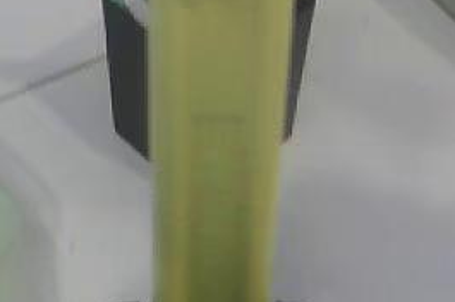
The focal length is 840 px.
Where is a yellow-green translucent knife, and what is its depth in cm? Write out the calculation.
Location: (218, 40)
Edges: (150, 139), (281, 140)
Apparent size = sqrt((281 - 150)^2 + (140 - 139)^2) = 131 px
Physical size ≈ 1.5 cm
Distance = focal length * physical size / apparent size = 840 * 1.5 / 131 = 9.6 cm
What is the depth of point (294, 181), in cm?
45.8
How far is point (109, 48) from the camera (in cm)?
42.1
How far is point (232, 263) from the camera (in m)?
0.102
